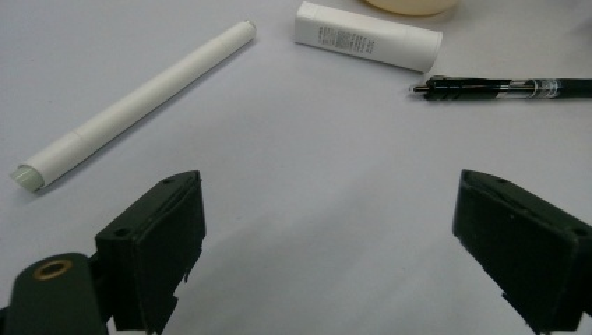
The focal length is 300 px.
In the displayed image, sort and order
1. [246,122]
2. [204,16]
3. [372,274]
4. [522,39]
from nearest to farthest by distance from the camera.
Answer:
[372,274] < [246,122] < [204,16] < [522,39]

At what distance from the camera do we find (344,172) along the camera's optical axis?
151 mm

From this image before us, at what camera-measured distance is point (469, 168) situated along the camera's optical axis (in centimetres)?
15.9

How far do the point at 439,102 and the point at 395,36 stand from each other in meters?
0.05

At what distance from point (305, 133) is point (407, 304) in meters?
0.09

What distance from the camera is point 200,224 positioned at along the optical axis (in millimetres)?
90

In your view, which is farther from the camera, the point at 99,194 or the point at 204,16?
the point at 204,16

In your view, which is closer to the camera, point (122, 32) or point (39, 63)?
point (39, 63)

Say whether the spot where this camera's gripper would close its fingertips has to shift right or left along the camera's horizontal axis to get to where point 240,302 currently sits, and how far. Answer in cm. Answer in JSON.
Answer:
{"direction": "left", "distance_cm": 3.1}

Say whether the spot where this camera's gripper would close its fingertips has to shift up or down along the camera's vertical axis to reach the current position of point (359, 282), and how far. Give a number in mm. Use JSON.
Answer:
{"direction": "down", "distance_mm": 39}

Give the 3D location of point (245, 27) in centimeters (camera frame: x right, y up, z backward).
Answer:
(-3.2, 8.7, -18.7)

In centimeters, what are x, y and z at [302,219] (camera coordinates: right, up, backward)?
(0.3, -2.3, -13.6)

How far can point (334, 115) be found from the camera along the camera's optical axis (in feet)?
0.56

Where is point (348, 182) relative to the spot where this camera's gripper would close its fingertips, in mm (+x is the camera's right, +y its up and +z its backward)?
(16, 0, -35)

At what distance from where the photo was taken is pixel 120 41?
188mm

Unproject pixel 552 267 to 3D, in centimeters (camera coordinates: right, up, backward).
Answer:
(5.2, -2.0, -6.1)

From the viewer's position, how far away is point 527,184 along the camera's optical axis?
15.6 cm

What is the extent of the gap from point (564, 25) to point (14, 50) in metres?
0.39

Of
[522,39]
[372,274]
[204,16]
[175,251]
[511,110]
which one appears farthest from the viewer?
[522,39]

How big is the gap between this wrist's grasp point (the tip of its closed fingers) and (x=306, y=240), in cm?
3.0

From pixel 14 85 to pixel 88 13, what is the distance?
2.79 inches

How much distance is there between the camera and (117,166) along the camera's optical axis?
14.2cm

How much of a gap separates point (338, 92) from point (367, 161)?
49 millimetres

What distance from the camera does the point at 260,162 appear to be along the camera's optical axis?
0.15m

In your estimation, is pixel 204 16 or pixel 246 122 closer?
pixel 246 122

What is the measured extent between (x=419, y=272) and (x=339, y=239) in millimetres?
36

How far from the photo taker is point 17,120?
0.15 metres
